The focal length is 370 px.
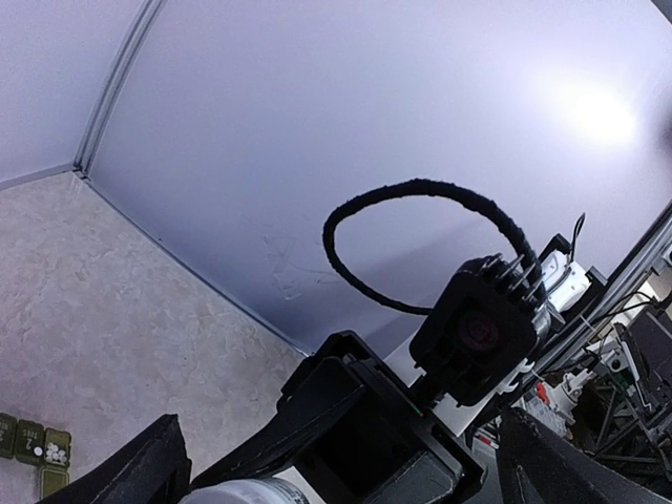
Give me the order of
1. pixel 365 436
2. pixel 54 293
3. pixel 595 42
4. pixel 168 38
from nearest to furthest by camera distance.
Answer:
pixel 365 436 → pixel 54 293 → pixel 595 42 → pixel 168 38

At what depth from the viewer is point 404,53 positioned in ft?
1.730

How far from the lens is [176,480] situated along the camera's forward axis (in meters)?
0.086

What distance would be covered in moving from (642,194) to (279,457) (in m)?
0.737

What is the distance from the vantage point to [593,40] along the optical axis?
1.496ft

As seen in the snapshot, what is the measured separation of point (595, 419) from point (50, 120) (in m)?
4.434

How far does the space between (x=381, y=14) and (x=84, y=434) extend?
0.701 meters

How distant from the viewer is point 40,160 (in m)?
0.541

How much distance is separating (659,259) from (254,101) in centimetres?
81.4

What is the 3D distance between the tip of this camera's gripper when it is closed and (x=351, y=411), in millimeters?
56

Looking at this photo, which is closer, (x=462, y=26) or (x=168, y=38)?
(x=462, y=26)

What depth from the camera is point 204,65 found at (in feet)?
1.905

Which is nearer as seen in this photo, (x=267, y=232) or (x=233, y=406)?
(x=233, y=406)

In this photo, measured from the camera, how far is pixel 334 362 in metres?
0.148

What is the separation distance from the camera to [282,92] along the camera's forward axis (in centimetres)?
57.9

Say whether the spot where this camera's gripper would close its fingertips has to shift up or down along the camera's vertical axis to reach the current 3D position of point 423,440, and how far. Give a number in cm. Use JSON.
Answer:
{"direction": "down", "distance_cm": 2.3}

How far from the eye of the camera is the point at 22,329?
1.071 feet

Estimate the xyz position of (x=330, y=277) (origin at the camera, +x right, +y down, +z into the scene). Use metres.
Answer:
(-0.013, 0.046, 0.675)

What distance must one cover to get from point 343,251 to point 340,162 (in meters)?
0.156

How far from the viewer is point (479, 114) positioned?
54.1 cm

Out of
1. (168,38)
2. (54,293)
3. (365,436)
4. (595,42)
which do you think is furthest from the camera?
(168,38)

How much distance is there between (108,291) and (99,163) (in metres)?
0.374

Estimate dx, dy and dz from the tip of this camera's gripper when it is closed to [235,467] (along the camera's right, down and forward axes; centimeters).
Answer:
(-3.4, 1.9, 0.9)

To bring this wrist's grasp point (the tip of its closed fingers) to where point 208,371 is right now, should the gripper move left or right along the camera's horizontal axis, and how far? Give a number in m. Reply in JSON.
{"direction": "left", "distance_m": 0.182}

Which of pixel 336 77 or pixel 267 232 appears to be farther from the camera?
pixel 267 232

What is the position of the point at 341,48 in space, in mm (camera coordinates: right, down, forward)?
(7, -330, 540)

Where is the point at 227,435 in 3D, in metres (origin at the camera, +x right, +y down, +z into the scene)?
(-0.139, 0.231, 0.417)
